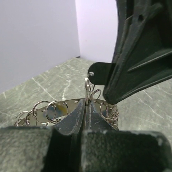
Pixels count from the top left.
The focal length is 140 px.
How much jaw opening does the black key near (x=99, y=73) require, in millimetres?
23 mm

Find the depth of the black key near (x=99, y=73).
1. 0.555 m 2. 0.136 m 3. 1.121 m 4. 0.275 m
2

